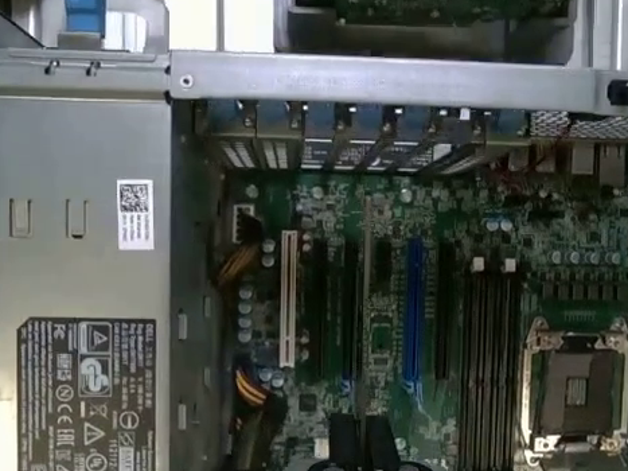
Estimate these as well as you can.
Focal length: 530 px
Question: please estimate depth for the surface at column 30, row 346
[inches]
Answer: 7

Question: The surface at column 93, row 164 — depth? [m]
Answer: 0.19

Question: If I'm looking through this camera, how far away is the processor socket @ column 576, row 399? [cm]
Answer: 35

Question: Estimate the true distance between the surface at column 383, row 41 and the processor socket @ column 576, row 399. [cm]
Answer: 28

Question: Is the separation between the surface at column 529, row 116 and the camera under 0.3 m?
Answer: Yes

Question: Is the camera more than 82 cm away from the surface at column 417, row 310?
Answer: No

